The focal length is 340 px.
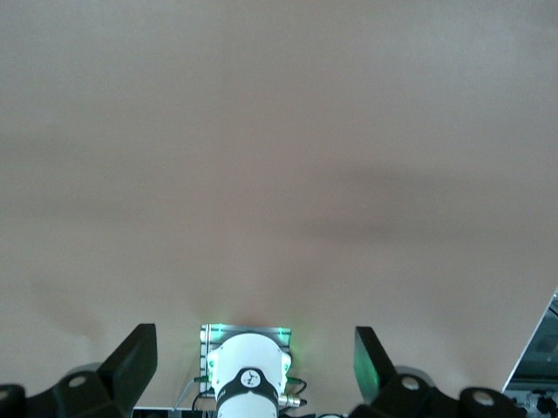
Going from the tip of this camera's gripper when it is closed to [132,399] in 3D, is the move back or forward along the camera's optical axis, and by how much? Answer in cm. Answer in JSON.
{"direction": "back", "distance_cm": 3.8}

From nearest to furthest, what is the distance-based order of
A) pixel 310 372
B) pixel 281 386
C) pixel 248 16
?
pixel 248 16, pixel 281 386, pixel 310 372

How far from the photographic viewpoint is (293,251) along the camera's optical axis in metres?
0.662

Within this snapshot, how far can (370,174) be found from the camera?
24.09 inches

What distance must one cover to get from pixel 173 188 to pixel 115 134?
12.9 centimetres

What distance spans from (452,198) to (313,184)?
0.271m

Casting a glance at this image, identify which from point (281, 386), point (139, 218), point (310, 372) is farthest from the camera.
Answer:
point (310, 372)

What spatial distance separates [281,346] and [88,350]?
419 millimetres

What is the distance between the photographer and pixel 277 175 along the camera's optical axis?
1.976ft

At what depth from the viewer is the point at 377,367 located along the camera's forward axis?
0.377 ft

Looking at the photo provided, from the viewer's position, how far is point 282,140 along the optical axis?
0.579 m

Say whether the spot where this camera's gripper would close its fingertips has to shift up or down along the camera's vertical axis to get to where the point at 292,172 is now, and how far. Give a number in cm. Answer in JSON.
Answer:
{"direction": "up", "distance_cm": 12.7}

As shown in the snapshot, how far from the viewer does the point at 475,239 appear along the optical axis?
67.6 centimetres

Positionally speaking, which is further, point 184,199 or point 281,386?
point 281,386

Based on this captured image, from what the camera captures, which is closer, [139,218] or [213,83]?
[213,83]

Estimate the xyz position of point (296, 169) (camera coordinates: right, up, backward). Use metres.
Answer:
(0.026, 0.073, -0.600)

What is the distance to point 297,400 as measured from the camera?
2.574 feet

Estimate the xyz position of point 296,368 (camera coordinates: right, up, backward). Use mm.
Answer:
(34, -369, -780)

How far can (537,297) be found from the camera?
743 millimetres

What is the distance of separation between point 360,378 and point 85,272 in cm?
66.4

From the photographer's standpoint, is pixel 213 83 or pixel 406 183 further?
pixel 406 183

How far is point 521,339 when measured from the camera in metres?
0.788

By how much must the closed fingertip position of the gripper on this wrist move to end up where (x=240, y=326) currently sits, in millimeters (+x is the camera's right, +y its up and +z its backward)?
(-78, -192, -562)

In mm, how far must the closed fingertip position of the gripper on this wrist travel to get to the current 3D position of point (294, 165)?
457

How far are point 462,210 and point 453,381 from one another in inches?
18.42

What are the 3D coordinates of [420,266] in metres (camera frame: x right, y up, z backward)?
(0.287, -0.115, -0.693)

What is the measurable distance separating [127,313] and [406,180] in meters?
0.618
